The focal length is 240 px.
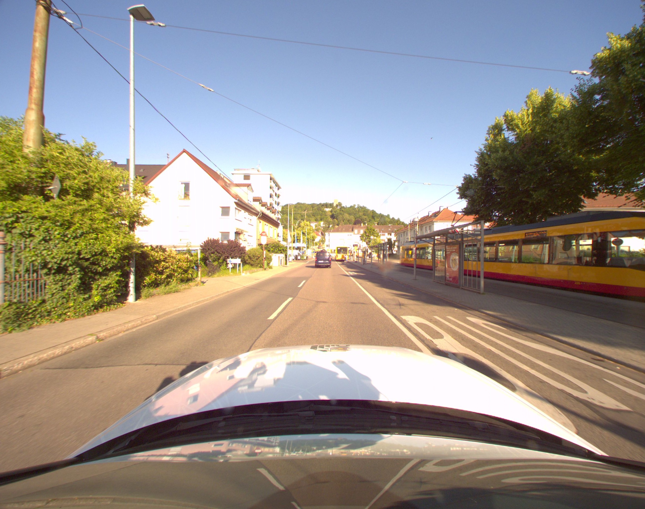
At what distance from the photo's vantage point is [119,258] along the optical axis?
6345 millimetres

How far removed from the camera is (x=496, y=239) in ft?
48.8

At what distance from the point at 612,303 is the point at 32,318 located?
49.1 feet

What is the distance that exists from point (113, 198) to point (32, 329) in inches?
128

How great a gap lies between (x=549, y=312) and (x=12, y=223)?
12.4m

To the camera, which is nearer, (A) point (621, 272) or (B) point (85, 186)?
(B) point (85, 186)

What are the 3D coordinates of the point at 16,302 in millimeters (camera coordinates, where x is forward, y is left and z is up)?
(4715, 6068, -957)

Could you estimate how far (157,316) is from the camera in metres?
6.12

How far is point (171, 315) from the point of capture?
21.5 feet

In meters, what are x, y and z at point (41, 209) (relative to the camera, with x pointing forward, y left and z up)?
(5.36, 6.33, 0.95)

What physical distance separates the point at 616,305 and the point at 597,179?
1419cm

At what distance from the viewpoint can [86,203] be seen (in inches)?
237

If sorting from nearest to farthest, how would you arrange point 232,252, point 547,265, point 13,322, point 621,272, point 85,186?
point 13,322 < point 85,186 < point 621,272 < point 547,265 < point 232,252

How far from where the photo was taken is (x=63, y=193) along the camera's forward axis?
221 inches

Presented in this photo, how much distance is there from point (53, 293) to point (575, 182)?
25.4 metres

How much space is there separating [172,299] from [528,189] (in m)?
24.5

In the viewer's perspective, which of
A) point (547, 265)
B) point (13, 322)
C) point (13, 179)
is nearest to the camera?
point (13, 322)

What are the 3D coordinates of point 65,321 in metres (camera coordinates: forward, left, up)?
(5.20, 5.64, -1.47)

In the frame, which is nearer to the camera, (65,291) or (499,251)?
(65,291)

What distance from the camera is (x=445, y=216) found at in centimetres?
6323

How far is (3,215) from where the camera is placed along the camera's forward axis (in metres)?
4.96

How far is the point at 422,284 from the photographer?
1188 cm

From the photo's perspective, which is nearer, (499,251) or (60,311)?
(60,311)
